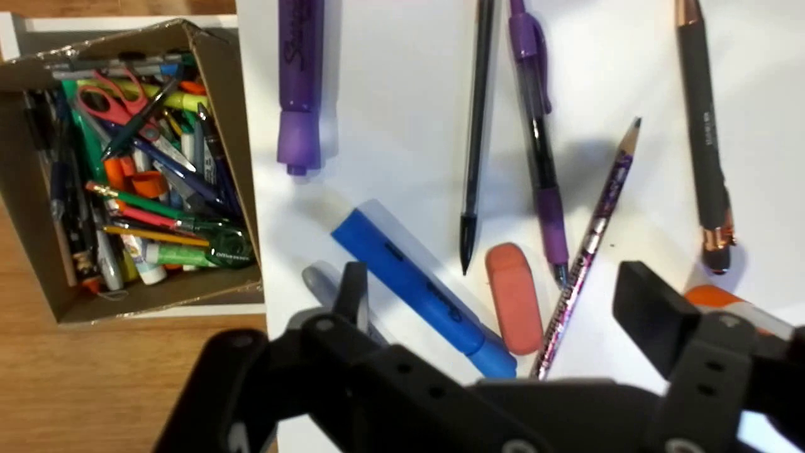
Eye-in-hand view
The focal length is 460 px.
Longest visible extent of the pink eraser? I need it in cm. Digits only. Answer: 6.2
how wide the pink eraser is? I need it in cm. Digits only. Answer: 2.2
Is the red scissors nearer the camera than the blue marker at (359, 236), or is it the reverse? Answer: blue marker
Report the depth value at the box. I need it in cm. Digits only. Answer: 43.9
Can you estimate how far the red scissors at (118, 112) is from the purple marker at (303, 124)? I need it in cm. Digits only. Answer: 33.3
